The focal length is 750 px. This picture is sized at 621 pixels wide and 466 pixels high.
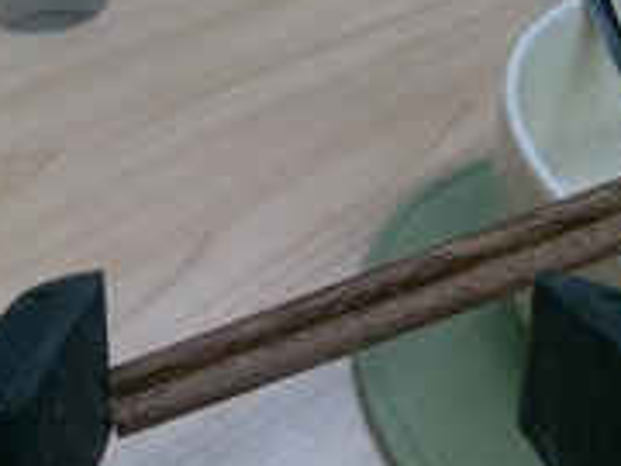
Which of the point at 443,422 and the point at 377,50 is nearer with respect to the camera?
the point at 443,422

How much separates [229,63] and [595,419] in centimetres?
22.3

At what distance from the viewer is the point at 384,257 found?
21.2 centimetres

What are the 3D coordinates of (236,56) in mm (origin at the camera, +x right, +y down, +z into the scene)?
(-28, -66, 284)

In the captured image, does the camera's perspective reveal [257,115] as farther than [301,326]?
Yes

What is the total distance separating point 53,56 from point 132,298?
0.407 feet

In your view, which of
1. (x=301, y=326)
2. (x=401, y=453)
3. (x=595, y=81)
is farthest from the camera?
(x=595, y=81)

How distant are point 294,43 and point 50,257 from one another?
0.135m

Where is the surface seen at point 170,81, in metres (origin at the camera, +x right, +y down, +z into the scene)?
(-0.051, -0.055, 0.272)

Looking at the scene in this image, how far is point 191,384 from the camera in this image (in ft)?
0.324

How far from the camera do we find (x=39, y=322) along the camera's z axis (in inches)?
3.27

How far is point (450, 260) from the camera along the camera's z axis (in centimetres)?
10.5

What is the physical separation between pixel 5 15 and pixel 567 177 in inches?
8.81

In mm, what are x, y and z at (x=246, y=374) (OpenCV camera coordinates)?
(-9, 19, 100)

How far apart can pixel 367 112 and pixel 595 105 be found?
3.34 inches

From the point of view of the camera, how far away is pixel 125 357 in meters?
0.186

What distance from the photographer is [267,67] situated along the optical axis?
28.1cm

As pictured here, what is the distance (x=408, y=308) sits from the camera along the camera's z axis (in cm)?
10.2

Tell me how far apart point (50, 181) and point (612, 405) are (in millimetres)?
191

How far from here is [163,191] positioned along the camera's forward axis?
231 millimetres

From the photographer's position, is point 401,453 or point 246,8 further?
point 246,8

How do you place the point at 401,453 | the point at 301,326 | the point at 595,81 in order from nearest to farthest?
the point at 301,326, the point at 401,453, the point at 595,81

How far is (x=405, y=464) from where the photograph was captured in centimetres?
16.7
